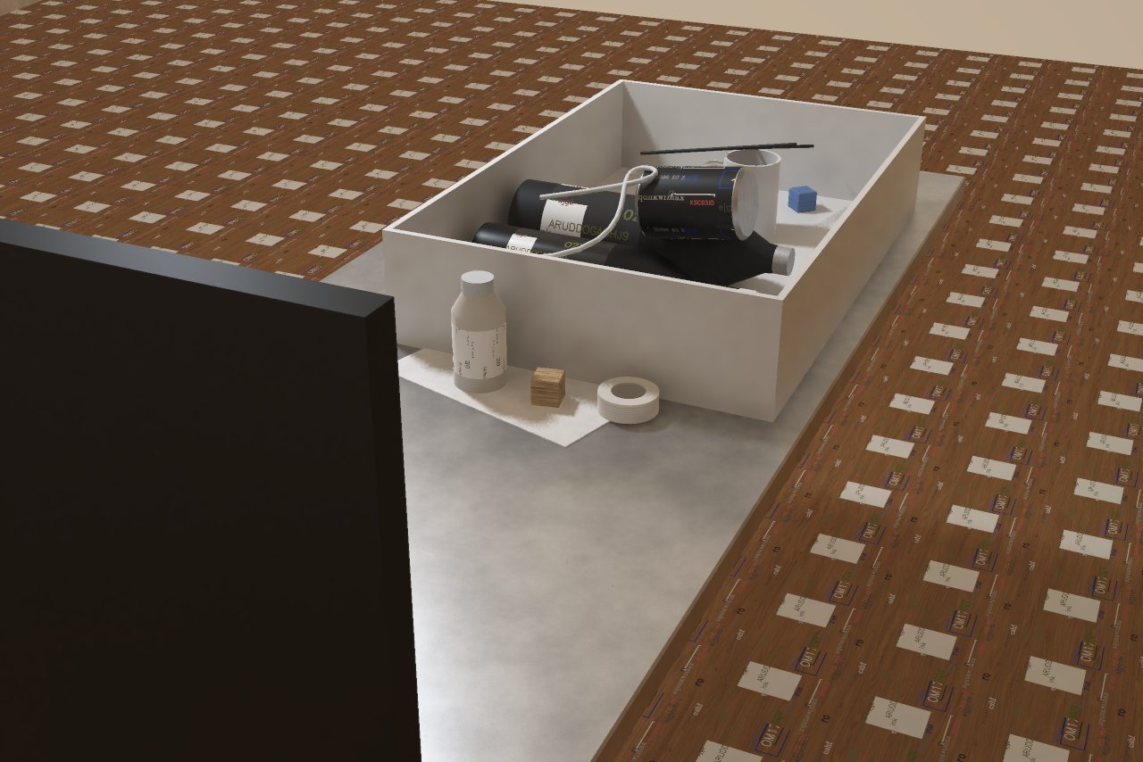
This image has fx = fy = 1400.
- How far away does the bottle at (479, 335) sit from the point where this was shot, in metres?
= 1.28
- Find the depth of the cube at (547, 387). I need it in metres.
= 1.28
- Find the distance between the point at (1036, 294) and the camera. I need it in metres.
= 3.48
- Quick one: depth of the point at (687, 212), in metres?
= 1.40
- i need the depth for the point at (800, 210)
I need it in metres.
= 1.73
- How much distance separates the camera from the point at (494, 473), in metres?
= 1.18
